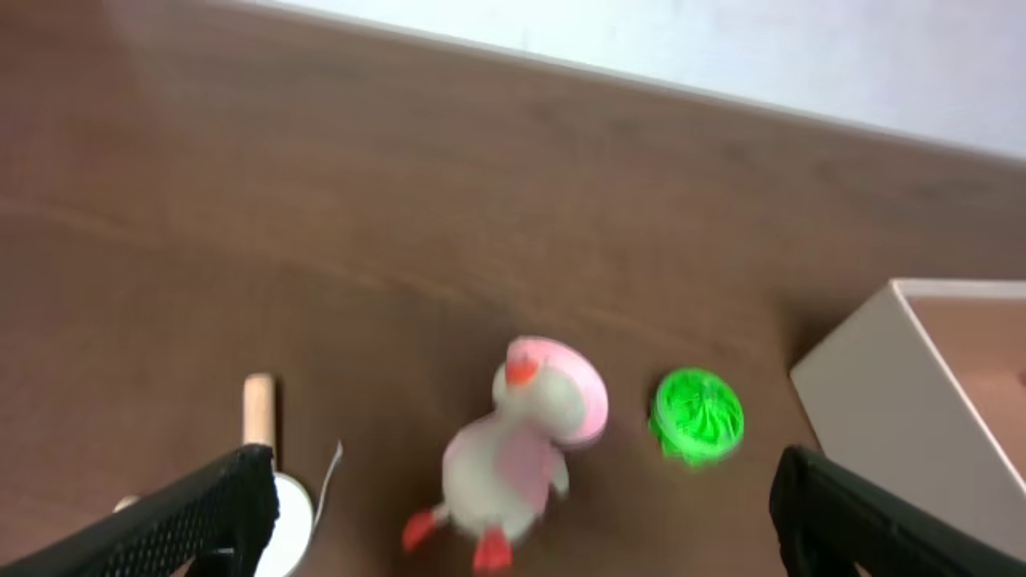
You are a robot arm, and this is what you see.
Operator: Is the green disc closer to the image's right edge than to its left edge?
Robot: yes
Operator: In a mirror-image copy of the picture, is the pink hat farther right than the green disc?
Robot: yes
